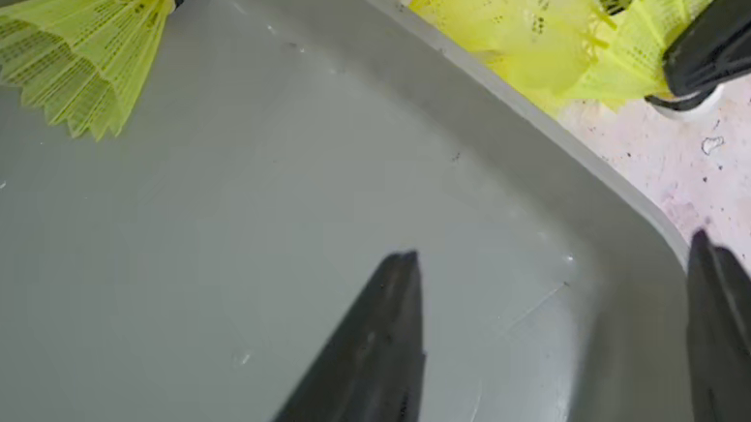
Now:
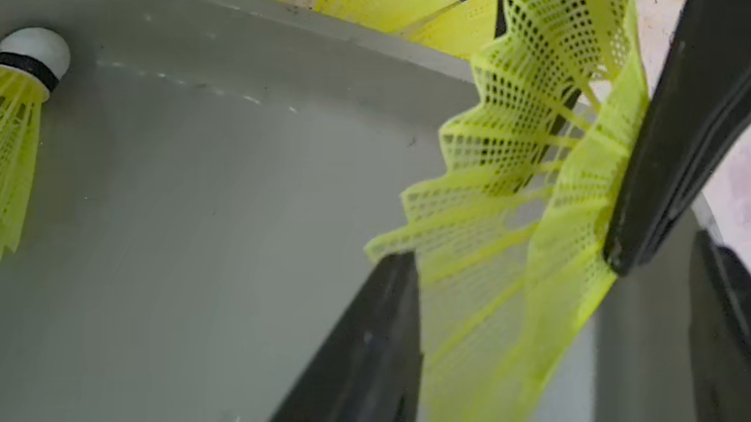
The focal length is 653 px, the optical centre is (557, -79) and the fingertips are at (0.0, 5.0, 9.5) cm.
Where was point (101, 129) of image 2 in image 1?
[203, 53]
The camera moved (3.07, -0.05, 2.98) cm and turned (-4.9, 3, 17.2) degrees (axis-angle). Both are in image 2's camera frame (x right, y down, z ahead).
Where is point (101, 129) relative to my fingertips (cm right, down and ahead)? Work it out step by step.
In image 1: (203, 53)
Lens distortion: small
Corrected for the turn = (203, 53) rotated by (4.9, -3, -17.2) degrees = (213, 103)
Parallax in x = 213 - 101 = 112 px
Pixels from centre = 213 - 557 = -344 px
Depth = (focal length * move right - pixels from centre * move ahead) / parallax = (653 * 3.07 - (-344) * 2.98) / 112 = (2004.71 - (-1025.12)) / 112 = 3029.83 / 112 = 27.1 cm
Right of the camera ~ -19.0 cm
Down from the camera ~ 8.1 cm
From the fingertips = (right, down, depth) - fingertips = (-19.0, 8.1, 27.1) - (0.0, 5.0, 9.5) = (-19.0, 3.1, 17.6) cm
Is that point where the fingertips would close? no
